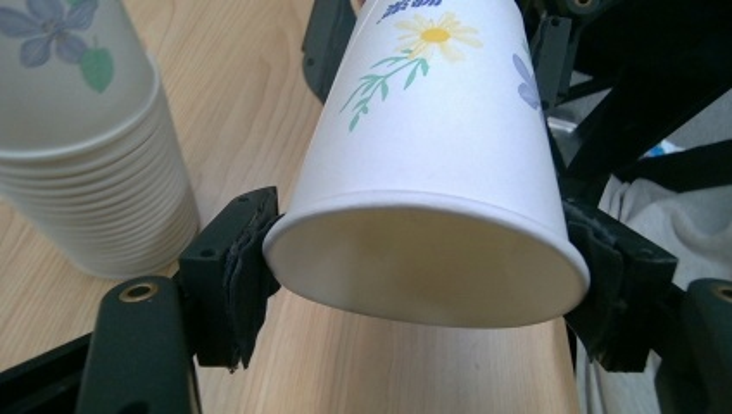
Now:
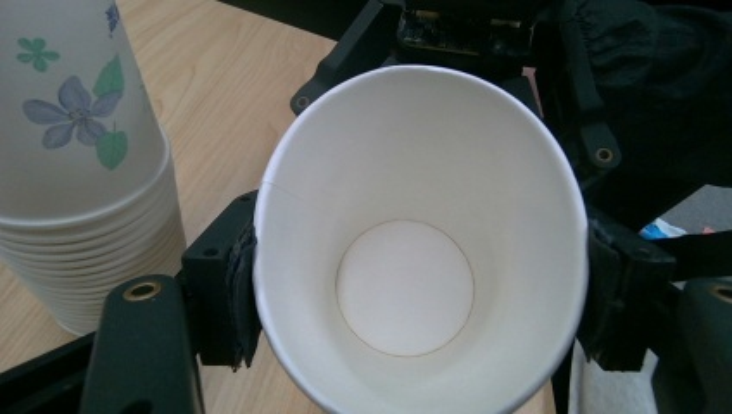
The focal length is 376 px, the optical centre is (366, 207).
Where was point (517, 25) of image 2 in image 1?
moved
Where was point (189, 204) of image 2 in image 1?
[187, 144]
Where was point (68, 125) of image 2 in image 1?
[44, 39]
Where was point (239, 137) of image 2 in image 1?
[231, 72]
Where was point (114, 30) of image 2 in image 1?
out of view
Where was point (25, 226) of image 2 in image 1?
[20, 159]
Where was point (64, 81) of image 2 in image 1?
out of view
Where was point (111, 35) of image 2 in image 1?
out of view
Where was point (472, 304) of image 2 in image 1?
hidden
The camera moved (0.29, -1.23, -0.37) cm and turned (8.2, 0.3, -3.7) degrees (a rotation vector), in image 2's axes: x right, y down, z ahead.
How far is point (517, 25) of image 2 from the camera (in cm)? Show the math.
Match in image 1: it moved, so can't triangulate
Depth by eye ≈ 13.9 cm
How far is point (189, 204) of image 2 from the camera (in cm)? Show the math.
Match in image 1: (187, 144)
Lens distortion: small
With the camera's turn undone = (187, 144) rotated by (-8.2, -0.3, 3.7) degrees = (190, 187)
Disparity in y = 187 − 204 = -17 px
Pixels from centre = 187 − 207 = -20 px
Depth = (focal length × move down − pixels from centre × move ahead) ÷ disparity = (376 × (-1.23) − (-20) × (-0.37)) ÷ (-17) = (-462.48 − 7.4) ÷ (-17) = -469.88 ÷ (-17) = 27.6 cm
